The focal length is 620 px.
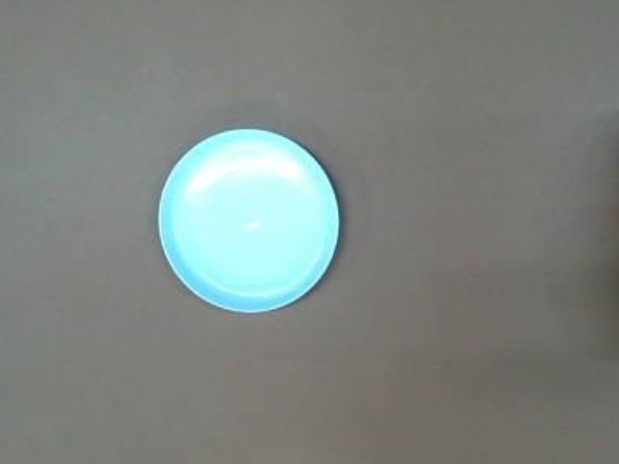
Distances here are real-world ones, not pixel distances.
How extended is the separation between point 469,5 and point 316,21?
0.151 metres

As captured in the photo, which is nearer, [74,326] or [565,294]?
[565,294]

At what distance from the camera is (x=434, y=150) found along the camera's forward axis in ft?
2.060

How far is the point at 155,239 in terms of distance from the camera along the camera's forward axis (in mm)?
665

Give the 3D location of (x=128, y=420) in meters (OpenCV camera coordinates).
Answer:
(-0.200, 0.209, 0.679)

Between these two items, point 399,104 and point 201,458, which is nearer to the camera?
point 399,104

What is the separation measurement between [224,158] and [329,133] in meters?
0.110

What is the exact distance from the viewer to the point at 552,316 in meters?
0.621

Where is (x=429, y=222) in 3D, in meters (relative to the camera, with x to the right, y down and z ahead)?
(0.124, -0.009, 0.632)

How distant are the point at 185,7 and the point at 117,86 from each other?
0.107m

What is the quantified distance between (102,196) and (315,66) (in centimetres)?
26.0

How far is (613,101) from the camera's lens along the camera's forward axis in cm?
60.5

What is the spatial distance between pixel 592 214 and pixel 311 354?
323mm

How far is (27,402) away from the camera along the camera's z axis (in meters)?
0.691

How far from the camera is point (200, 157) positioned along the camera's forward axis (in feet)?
2.103

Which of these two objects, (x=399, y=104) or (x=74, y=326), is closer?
(x=399, y=104)

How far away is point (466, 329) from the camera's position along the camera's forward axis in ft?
2.075

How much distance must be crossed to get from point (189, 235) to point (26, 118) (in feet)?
0.689

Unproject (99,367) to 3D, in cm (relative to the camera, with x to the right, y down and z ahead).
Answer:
(-23.0, 14.9, 67.9)

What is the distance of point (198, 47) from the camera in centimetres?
65.0

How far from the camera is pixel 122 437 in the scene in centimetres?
68.0
